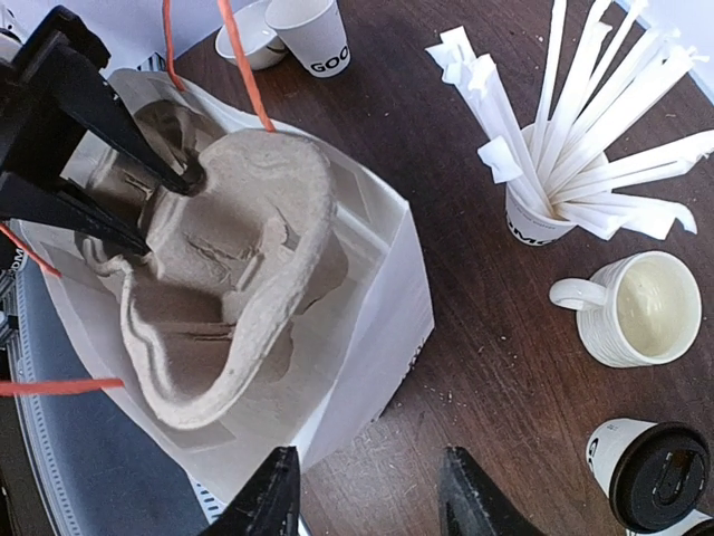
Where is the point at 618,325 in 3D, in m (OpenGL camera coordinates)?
(0.196, -0.046, -0.242)

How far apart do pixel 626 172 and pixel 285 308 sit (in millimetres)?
251

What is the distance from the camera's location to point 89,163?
7.68 inches

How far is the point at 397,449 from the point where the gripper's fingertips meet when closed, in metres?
0.282

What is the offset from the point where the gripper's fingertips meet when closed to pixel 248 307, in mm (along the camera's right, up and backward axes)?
(-33, 43, -8)

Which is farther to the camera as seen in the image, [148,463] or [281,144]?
[148,463]

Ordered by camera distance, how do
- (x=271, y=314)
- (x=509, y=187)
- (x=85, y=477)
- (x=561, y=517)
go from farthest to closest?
(x=85, y=477) → (x=561, y=517) → (x=509, y=187) → (x=271, y=314)

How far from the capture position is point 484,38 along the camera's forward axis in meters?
0.416

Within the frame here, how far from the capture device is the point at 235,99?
49.2cm

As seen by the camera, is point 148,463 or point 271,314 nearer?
point 271,314

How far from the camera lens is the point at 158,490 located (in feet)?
1.283

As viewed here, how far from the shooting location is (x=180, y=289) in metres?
0.160

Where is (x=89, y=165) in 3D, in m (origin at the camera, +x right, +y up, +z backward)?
(-0.177, 0.065, -0.196)

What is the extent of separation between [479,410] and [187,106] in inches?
13.42

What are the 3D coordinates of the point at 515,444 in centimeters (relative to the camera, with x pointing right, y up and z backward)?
(14.7, -17.2, -31.6)

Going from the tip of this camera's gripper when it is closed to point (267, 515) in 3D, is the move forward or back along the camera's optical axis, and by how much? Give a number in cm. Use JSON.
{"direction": "back", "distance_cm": 2.7}

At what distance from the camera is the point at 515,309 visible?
0.344 m

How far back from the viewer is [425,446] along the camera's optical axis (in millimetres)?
337

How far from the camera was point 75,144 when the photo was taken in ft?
0.502

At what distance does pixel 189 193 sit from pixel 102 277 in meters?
0.074

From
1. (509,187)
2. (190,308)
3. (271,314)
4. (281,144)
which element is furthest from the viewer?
(509,187)

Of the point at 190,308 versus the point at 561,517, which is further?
the point at 561,517

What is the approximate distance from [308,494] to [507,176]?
14.31 inches

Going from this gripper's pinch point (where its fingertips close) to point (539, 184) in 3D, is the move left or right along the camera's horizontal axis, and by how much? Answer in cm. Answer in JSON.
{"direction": "right", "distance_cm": 13.6}

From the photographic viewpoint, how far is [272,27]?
0.360 metres

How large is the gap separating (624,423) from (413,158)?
34.2cm

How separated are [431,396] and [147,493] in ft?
1.331
